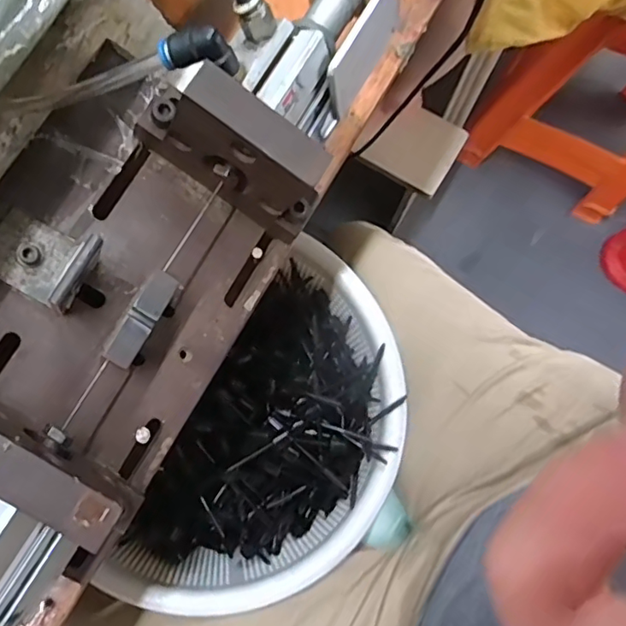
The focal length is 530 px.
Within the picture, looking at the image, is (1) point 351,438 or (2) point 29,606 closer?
(2) point 29,606

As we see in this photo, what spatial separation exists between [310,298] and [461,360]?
0.510 ft

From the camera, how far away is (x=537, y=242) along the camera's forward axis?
122.3cm

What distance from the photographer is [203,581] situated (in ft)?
1.514

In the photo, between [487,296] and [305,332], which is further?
[487,296]

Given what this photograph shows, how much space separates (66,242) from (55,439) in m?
0.099

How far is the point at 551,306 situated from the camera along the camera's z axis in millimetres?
1139

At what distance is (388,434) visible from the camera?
1.619 feet

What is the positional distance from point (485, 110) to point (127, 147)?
964 mm

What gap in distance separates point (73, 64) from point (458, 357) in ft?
1.226

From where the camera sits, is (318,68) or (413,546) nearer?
(318,68)

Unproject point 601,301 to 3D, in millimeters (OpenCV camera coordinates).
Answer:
(551, -21, 1165)

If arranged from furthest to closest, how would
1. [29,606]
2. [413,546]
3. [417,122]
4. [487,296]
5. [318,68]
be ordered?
[487,296]
[417,122]
[413,546]
[318,68]
[29,606]

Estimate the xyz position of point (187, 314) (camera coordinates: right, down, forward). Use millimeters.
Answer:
(-69, 1, 282)

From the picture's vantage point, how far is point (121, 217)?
27.0 cm

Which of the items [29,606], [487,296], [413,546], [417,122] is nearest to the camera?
[29,606]

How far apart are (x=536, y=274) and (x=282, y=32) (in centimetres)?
100.4

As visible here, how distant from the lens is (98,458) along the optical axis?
25.6cm

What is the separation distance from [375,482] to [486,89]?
0.846 meters

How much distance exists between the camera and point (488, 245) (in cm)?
114.2

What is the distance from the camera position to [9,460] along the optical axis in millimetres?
179

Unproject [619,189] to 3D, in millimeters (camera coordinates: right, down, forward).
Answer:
(571, -236, 1144)

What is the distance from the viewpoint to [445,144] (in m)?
0.998
